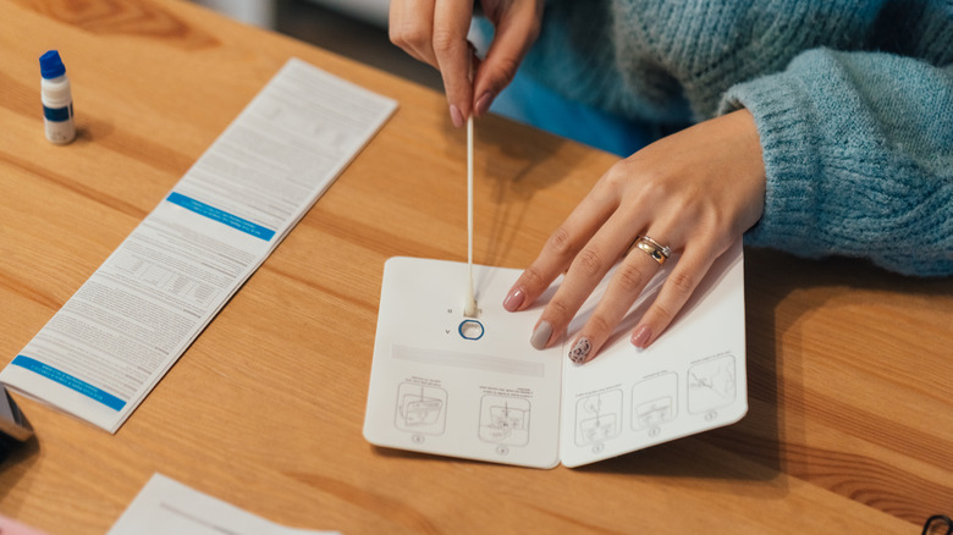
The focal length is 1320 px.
The small bottle with blue cap width in cm? Number only.
=> 1.8
Longest side of the small bottle with blue cap — how long in cm? Number only.
=> 5.3
